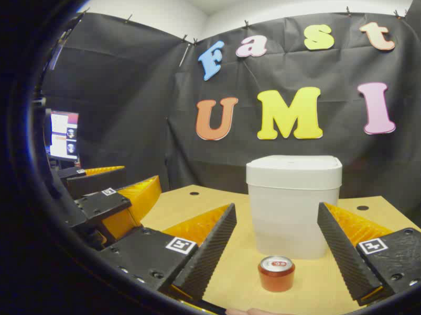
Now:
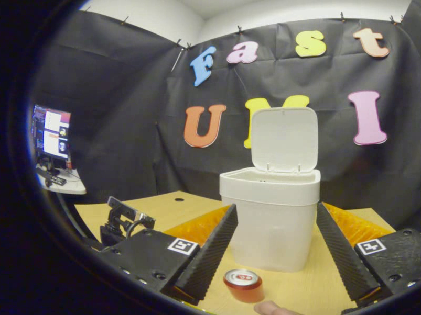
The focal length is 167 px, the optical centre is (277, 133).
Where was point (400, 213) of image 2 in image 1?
[410, 200]
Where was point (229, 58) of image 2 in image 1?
[238, 52]
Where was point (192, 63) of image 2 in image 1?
[200, 57]
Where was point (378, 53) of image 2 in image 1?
[385, 46]
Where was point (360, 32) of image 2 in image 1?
[367, 26]
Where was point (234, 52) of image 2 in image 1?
[243, 45]
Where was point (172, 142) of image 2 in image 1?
[184, 136]
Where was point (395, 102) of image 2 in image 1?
[402, 93]
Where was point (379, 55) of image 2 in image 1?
[386, 48]
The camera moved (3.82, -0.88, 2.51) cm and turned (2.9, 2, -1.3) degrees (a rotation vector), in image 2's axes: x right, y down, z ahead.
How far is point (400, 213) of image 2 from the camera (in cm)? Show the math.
In image 1: (410, 200)
Lens distortion: too large to triangulate
Depth by eye ≈ 57.9 cm
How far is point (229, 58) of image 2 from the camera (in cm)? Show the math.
In image 1: (238, 52)
Lens distortion: too large to triangulate
Depth by eye ≈ 102.5 cm
